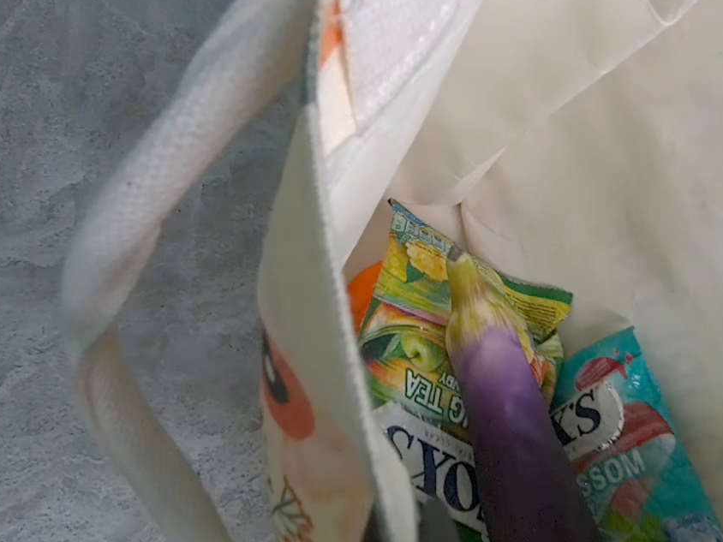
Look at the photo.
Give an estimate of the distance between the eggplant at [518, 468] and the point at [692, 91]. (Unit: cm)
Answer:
Roughly 16.3 cm in a straight line.
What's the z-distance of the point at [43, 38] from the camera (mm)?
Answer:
388 mm or so.
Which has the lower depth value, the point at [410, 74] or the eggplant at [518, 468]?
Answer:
The point at [410, 74], I think.
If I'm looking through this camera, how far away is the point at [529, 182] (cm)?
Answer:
32.6 cm from the camera.
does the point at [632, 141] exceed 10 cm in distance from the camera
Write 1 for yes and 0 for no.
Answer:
1
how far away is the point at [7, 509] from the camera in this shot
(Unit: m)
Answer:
Approximately 0.310 m.
